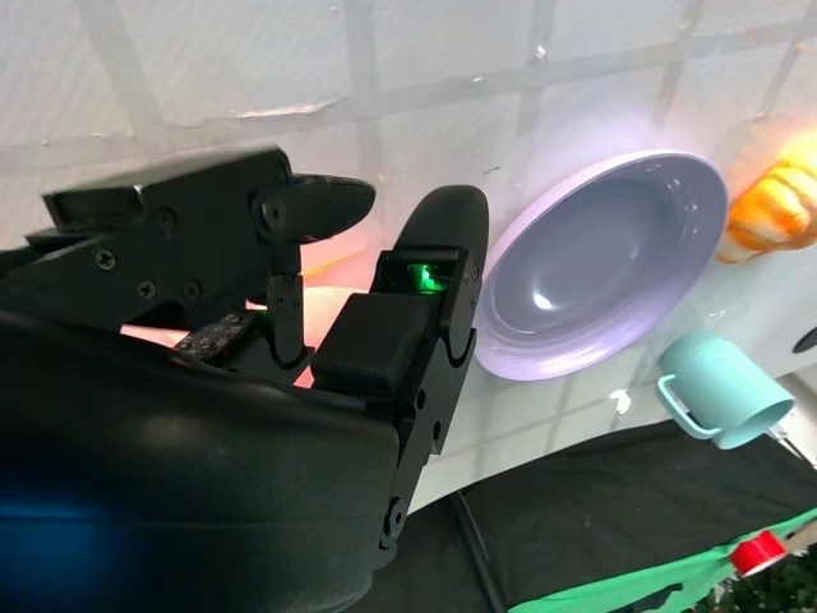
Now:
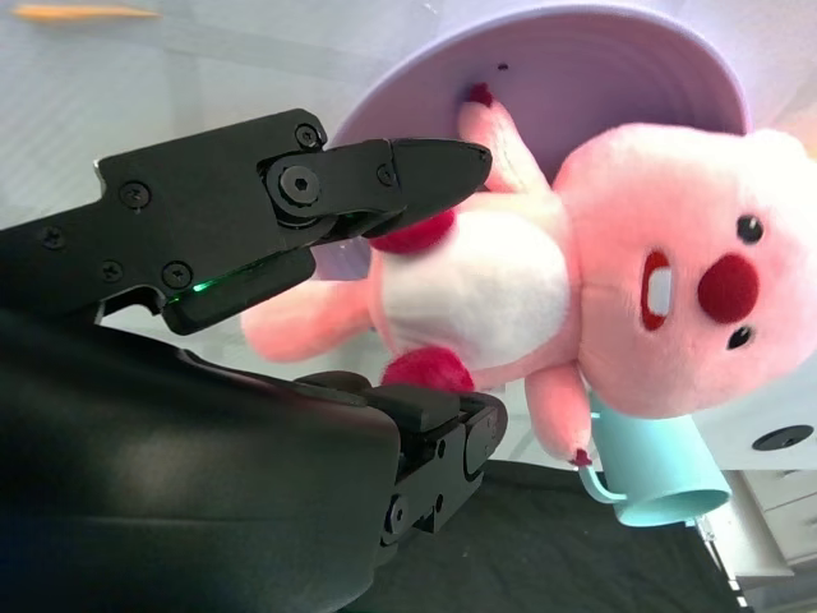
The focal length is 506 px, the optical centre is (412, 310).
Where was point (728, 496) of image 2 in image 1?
[793, 401]
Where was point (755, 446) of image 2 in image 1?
[795, 350]
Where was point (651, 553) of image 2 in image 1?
[738, 466]
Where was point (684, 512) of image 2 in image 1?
[765, 425]
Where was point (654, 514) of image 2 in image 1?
[744, 434]
